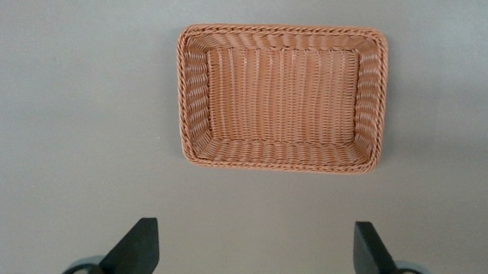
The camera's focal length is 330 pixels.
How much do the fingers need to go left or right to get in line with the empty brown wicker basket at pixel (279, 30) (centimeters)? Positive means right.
1.3
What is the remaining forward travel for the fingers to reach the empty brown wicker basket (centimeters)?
38.7
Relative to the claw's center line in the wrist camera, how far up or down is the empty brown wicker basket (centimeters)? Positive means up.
16.3
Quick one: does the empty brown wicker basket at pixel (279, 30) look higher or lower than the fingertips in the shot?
higher
